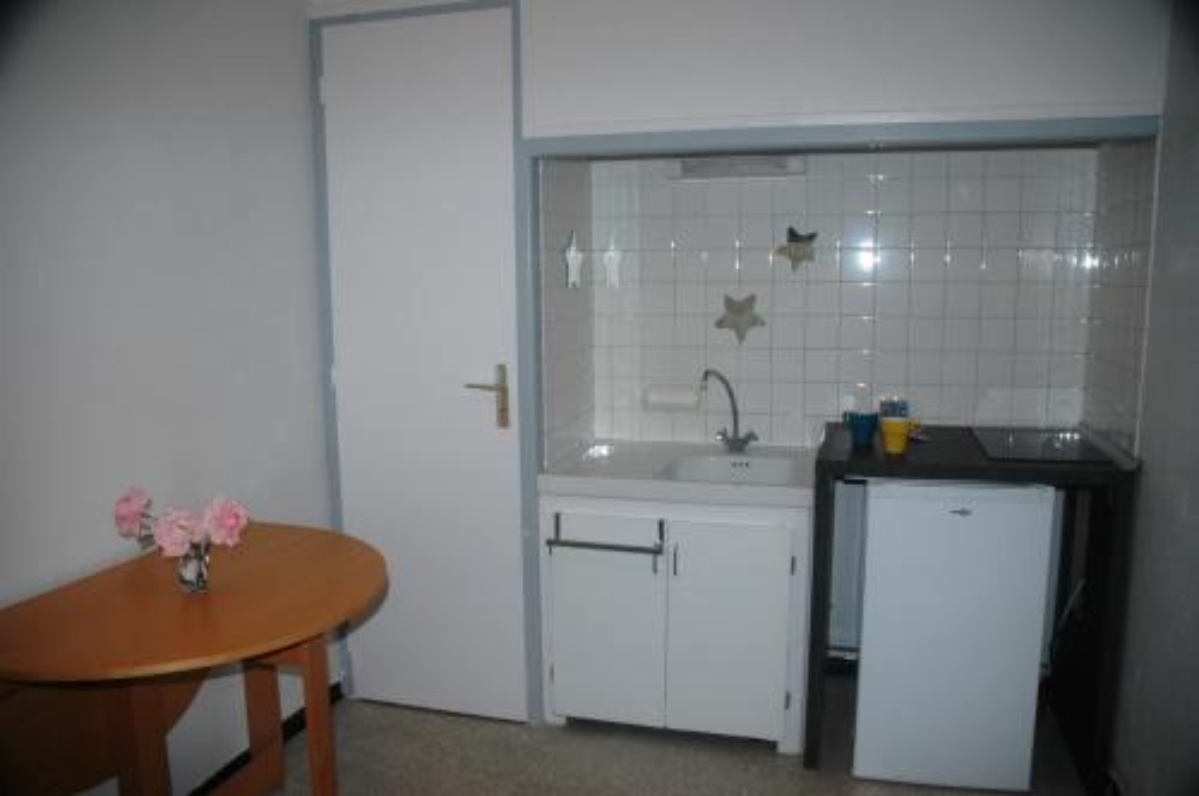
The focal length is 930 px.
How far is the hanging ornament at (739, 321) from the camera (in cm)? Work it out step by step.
Endpoints: (714, 322), (764, 322)
True span: about 18.5 cm
Span in pixels = 764 - 714 = 50 px
Distance from the camera = focal length * true span / span in pixels = 930 * 18.5 / 50 = 344.1 cm
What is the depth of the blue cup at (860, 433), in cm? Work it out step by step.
Endpoints: (860, 411), (860, 450)
True span: about 12.3 cm
Span in pixels = 450 - 411 = 39 px
Distance from the camera = focal length * true span / span in pixels = 930 * 12.3 / 39 = 293.3 cm
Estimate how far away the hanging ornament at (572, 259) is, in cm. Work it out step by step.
Endpoints: (573, 230), (573, 288)
True span: about 20.4 cm
Span in pixels = 288 - 230 = 58 px
Distance from the camera = focal length * true span / span in pixels = 930 * 20.4 / 58 = 327.1 cm
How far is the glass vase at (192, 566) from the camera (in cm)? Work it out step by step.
Endpoints: (196, 542), (192, 591)
True span: about 11.5 cm
Span in pixels = sqrt((196 - 192)^2 + (591 - 542)^2) = 49 px
Distance from the camera = focal length * true span / span in pixels = 930 * 11.5 / 49 = 218.3 cm
